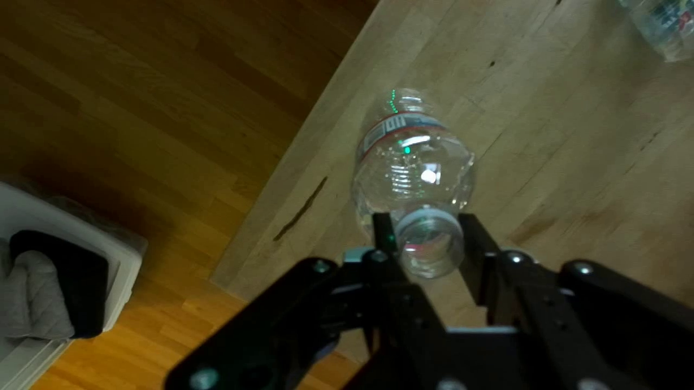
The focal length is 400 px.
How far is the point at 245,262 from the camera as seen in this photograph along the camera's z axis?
1.266ft

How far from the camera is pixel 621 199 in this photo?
1.120 ft

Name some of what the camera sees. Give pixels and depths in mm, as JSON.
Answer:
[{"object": "table", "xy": [569, 136], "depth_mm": 322}]

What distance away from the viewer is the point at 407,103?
0.278 metres

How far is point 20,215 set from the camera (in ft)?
4.110

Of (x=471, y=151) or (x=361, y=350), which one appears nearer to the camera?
(x=471, y=151)

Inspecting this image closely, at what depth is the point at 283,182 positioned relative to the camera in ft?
1.151

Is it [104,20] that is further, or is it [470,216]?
[104,20]

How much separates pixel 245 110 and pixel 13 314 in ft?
3.116

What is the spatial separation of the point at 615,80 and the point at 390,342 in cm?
31.3

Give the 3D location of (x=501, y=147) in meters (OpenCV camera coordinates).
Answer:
(0.125, -0.041, 0.329)

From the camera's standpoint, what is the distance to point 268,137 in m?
1.290

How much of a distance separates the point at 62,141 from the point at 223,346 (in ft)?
5.166

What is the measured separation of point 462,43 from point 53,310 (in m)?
1.487

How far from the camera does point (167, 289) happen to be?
155.6 centimetres

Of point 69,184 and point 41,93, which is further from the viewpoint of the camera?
point 69,184

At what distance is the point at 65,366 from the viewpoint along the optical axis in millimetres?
1743

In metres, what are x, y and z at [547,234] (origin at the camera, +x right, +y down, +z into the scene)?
(0.177, 0.035, 0.358)
